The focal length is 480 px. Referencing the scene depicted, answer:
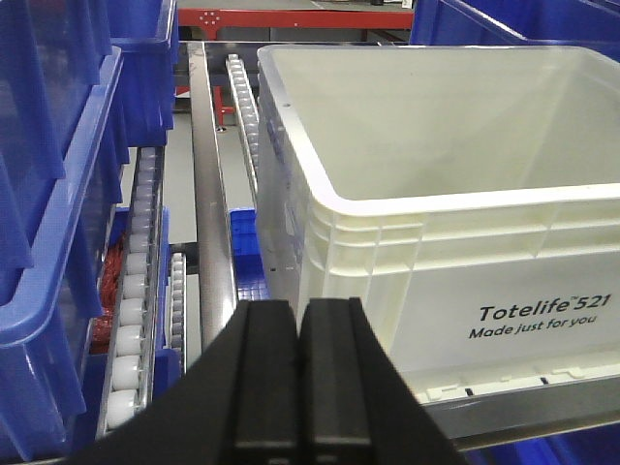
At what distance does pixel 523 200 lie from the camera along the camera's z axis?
0.29 m

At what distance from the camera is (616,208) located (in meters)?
0.31

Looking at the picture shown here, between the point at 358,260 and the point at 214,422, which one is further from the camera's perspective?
the point at 358,260

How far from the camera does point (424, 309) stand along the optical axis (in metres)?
0.34

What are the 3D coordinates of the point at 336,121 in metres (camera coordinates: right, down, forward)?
(0.042, -0.100, 0.530)

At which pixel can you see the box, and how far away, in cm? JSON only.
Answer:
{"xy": [436, 281], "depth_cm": 32.1}

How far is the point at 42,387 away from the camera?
30.5 centimetres

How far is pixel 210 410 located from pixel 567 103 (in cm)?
61.8

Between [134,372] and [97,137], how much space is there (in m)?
0.24

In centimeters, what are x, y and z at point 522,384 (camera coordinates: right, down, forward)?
(19.8, 15.3, 42.6)

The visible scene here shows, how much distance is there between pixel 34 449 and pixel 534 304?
377 mm

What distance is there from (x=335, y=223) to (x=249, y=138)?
0.57 meters

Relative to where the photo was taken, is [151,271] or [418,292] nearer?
[418,292]

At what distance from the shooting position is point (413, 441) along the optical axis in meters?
0.07

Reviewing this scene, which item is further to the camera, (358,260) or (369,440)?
(358,260)

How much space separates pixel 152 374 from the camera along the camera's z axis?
0.49 m

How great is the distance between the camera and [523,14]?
1165 mm

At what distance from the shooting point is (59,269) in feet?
0.99
